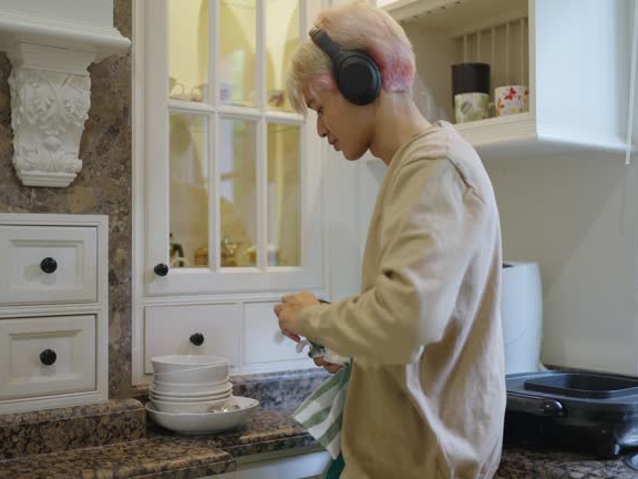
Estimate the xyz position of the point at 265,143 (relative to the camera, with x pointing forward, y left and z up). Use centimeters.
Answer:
(230, 16, 28)

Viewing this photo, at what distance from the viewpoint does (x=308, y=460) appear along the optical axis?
2061 millimetres

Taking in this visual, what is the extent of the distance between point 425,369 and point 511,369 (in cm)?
106

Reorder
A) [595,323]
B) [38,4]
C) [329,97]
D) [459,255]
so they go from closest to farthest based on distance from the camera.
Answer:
[459,255] < [329,97] < [38,4] < [595,323]

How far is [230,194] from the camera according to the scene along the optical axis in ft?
7.62

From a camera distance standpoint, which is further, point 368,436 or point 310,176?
point 310,176

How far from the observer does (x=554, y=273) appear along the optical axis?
228 centimetres

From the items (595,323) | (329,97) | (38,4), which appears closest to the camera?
(329,97)

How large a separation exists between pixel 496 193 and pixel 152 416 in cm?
123

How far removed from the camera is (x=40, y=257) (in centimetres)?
179

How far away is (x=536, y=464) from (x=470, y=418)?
0.59 metres

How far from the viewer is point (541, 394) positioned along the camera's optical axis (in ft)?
5.70

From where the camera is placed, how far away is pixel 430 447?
108 cm

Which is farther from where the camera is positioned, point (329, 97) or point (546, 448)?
point (546, 448)

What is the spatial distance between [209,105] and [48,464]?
103 centimetres

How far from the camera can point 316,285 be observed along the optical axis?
2430mm

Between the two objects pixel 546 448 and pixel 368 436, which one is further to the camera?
pixel 546 448

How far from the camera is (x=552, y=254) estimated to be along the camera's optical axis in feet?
7.49

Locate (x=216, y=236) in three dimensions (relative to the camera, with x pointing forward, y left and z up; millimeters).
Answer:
(2207, 285, 8)

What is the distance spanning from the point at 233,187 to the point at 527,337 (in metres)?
0.93

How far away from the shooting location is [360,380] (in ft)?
3.83

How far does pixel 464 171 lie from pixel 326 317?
267 millimetres

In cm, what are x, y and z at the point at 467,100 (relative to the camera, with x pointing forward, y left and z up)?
(216, -40, 37)
